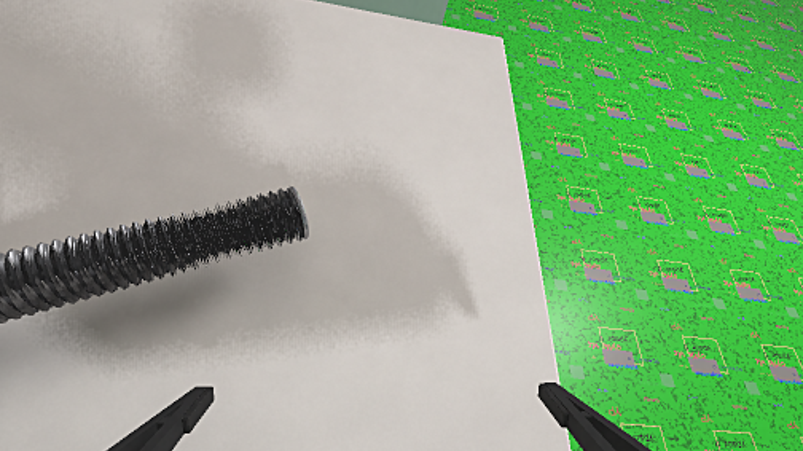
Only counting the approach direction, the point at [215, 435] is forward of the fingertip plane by 7 millimetres.
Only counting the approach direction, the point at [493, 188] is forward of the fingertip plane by 97 millimetres.
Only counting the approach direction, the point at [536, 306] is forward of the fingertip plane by 55 millimetres.
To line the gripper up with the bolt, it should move 94 millimetres left and 32 millimetres up.
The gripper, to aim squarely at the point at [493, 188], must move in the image up.
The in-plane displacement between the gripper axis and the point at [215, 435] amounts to 52 millimetres left and 19 millimetres down.
